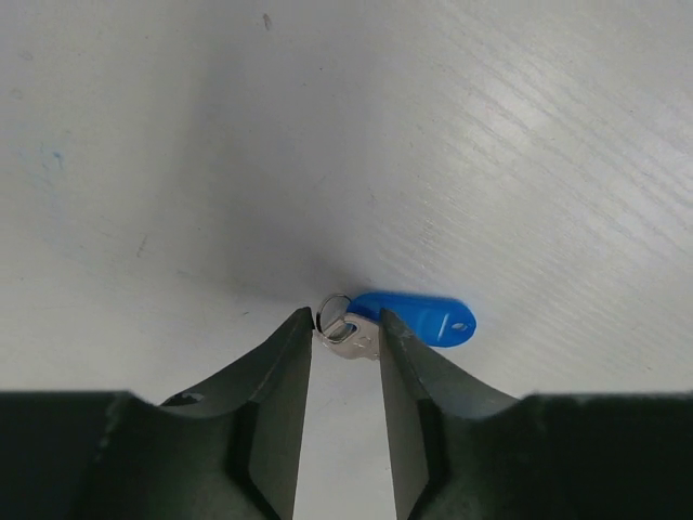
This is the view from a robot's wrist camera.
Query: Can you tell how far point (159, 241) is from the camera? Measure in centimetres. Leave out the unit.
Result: 14.6
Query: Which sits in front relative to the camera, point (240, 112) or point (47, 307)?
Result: point (240, 112)
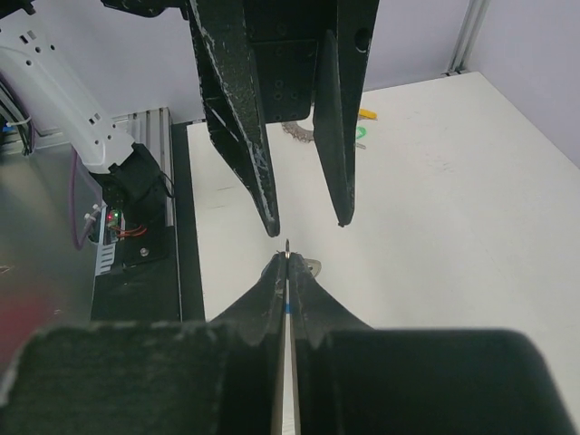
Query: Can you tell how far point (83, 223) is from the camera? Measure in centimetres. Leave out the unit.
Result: 61.9
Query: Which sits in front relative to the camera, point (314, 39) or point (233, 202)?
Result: point (314, 39)
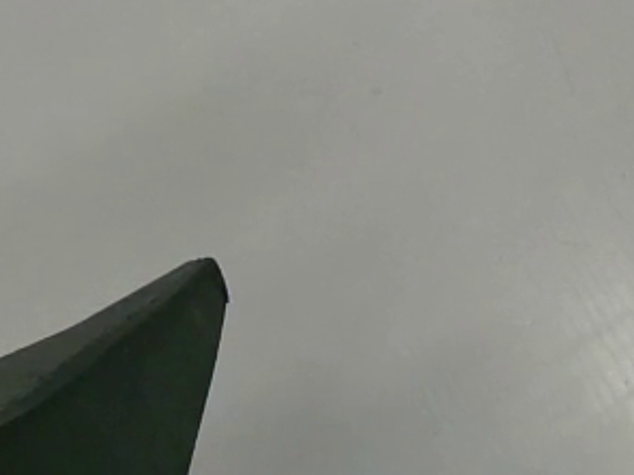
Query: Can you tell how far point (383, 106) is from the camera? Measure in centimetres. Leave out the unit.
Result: 34.5
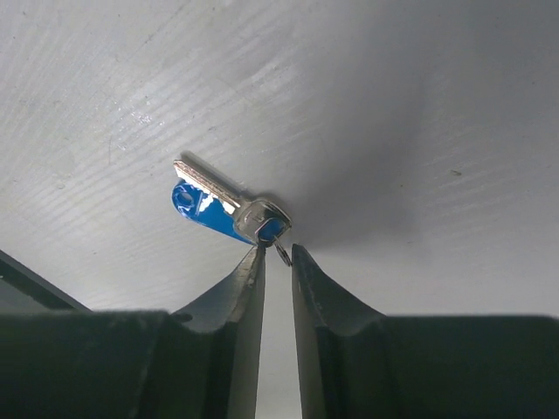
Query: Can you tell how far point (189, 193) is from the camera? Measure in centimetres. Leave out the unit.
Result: 14.1
